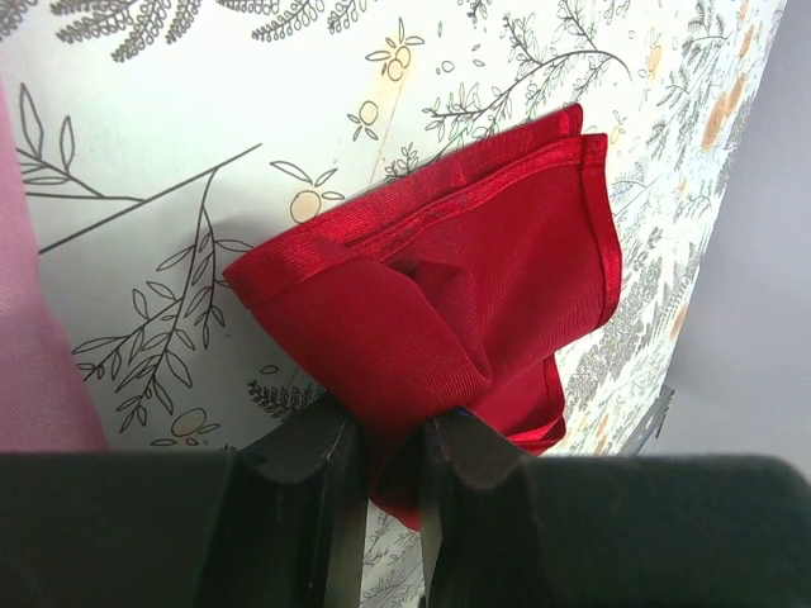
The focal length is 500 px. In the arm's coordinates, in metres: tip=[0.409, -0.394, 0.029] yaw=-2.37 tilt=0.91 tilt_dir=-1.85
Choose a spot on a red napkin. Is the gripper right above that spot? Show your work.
Red napkin: at (338, 288)
Spot straight below the gripper: (372, 358)
Error right in the picture: about -0.027 m
Error up in the picture: about 0.039 m
Picture right, in the arm's axes = (cos(yaw), sin(yaw)) = (cos(-2.37), sin(-2.37)) = (-0.717, -0.697)
Picture up, in the arm's axes = (-sin(yaw), cos(yaw)) = (0.697, -0.717)
Move = error right * picture right + error up * picture up = -0.027 * (-0.717, -0.697) + 0.039 * (0.697, -0.717) = (0.047, -0.009) m
Target = tip + move = (0.409, -0.394) + (0.047, -0.009) = (0.456, -0.403) m
Distance to move = sqrt(0.047^2 + (-0.009)^2) = 0.048 m
Lined up (within 0.02 m)? 0.048 >= 0.02, so no
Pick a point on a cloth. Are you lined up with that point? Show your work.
Cloth: at (46, 408)
Spot straight below the gripper: (372, 358)
Error right in the picture: about -0.082 m
Error up in the picture: about 0.033 m (measured in the arm's xy plane; from this camera angle, the point appears below the landing spot)
Picture right, in the arm's axes = (cos(yaw), sin(yaw)) = (cos(-2.37), sin(-2.37)) = (-0.717, -0.697)
Picture up, in the arm's axes = (-sin(yaw), cos(yaw)) = (0.697, -0.717)
Move = error right * picture right + error up * picture up = -0.082 * (-0.717, -0.697) + 0.033 * (0.697, -0.717) = (0.082, 0.033) m
Target = tip + move = (0.409, -0.394) + (0.082, 0.033) = (0.491, -0.361) m
Distance to move = sqrt(0.082^2 + 0.033^2) = 0.088 m
Lined up (within 0.02 m)? 0.088 >= 0.02, so no
